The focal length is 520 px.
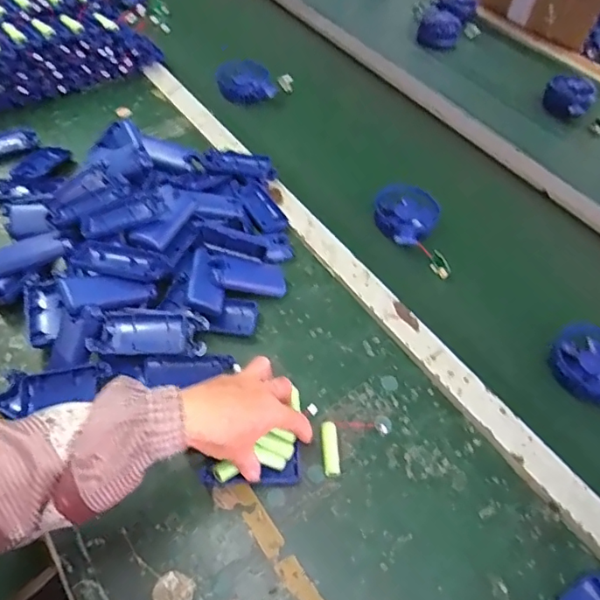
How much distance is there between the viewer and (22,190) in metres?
0.705

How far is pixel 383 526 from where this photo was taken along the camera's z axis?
48.1 centimetres

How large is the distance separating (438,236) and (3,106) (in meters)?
0.796

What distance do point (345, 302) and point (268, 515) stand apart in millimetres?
265

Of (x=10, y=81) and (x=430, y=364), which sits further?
(x=10, y=81)

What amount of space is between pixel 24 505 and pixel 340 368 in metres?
0.328

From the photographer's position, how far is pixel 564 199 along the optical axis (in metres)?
0.814

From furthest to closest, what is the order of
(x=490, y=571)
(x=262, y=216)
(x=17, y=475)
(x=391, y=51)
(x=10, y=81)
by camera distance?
(x=391, y=51) → (x=10, y=81) → (x=262, y=216) → (x=490, y=571) → (x=17, y=475)

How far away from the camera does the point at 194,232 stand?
0.611 meters

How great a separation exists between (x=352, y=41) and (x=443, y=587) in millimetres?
960

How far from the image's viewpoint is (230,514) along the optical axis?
477 mm

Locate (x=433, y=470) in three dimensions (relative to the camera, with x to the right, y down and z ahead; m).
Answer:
(0.132, 0.169, 0.513)

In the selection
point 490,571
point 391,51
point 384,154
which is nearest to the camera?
point 490,571

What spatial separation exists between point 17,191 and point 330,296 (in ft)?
1.457

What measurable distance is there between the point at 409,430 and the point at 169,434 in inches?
10.23

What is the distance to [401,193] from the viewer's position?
73.4cm

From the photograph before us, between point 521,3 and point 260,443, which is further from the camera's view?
point 521,3

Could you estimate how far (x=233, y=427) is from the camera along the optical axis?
416 millimetres

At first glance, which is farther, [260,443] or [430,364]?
[430,364]

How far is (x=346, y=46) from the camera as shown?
104.3 centimetres

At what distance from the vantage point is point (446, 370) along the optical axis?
58.1 centimetres

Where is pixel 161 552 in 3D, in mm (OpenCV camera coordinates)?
(-122, 222, 457)

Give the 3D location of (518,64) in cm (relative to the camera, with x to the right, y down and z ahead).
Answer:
(43.0, -46.4, 102.1)
